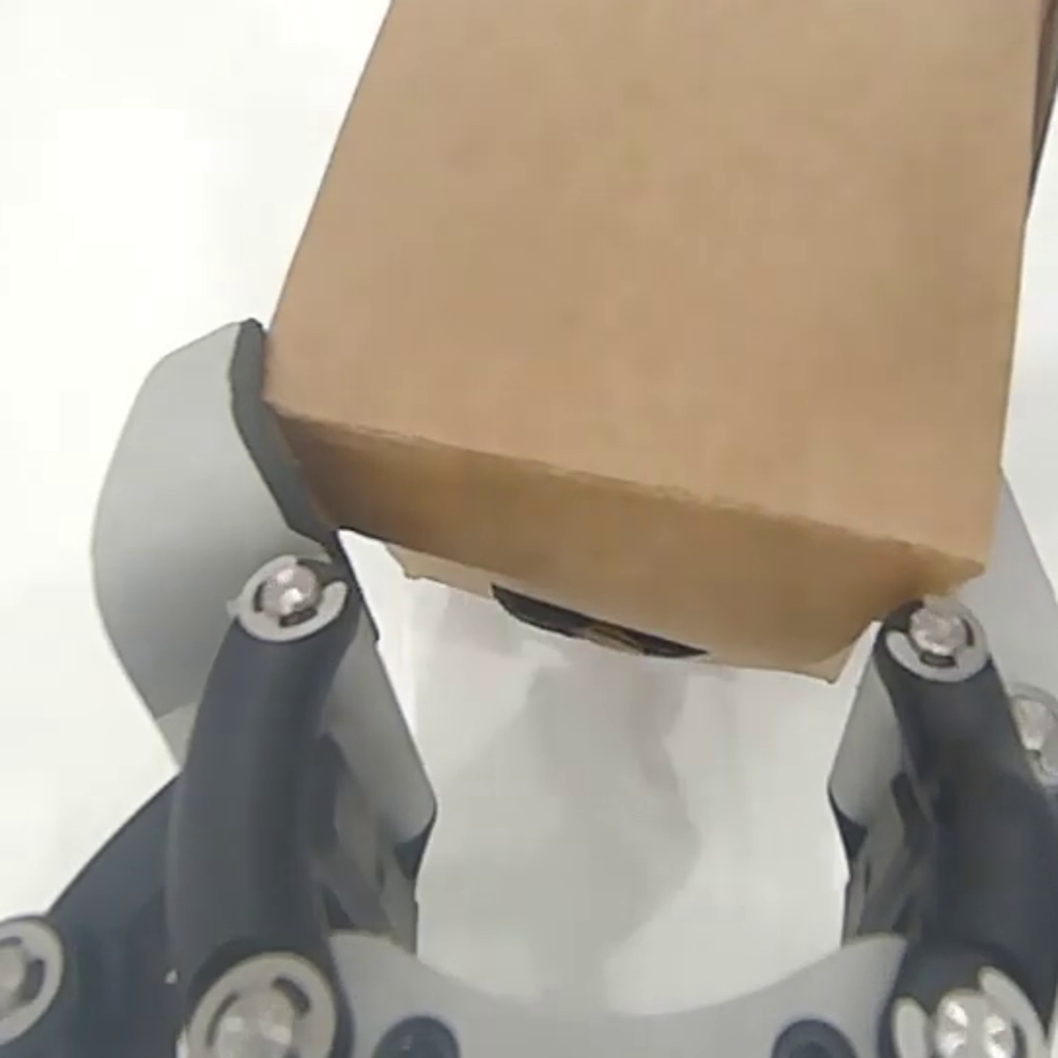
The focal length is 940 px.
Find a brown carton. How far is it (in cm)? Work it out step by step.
Location: (645, 323)
Opposite edges: (307, 224), (1012, 328)
Size in the image = √((1012 − 307)² + (328 − 224)²) = 713 px
True size ≈ 8.0 cm
Depth = focal length × true size / size in the image = 940 × 8.0 / 713 = 10.5 cm
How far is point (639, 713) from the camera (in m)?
0.190
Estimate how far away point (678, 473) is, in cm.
9.3
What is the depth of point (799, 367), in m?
0.097
